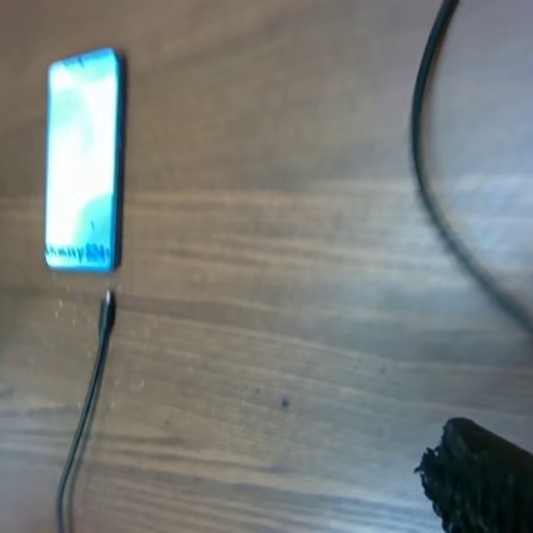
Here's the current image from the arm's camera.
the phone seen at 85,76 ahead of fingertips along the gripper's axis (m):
0.31
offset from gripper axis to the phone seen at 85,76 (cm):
9 to the left, 5 up
